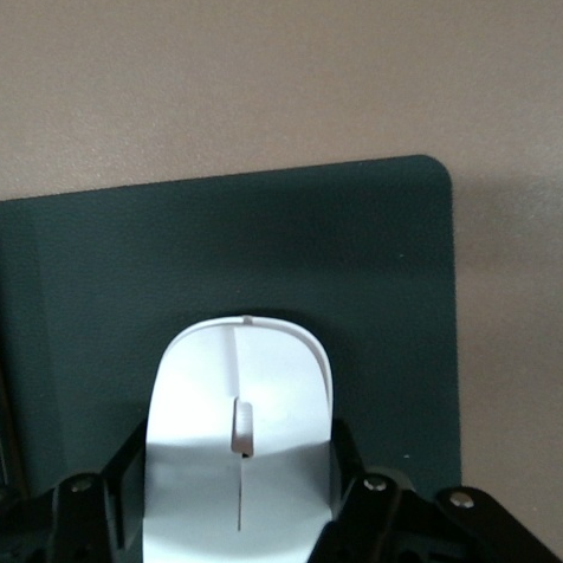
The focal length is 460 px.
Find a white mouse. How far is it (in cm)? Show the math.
Location: (241, 406)
Edge pixels: (147, 438), (329, 440)
Apparent span = √((329 − 147)² + (440 − 438)²) = 182 px
Real span ≈ 5.6 cm
Depth = focal length × real span ÷ apparent span = 460 × 5.6 ÷ 182 = 14.2 cm
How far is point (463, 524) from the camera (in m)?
0.098
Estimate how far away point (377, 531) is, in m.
0.091
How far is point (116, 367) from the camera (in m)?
0.163
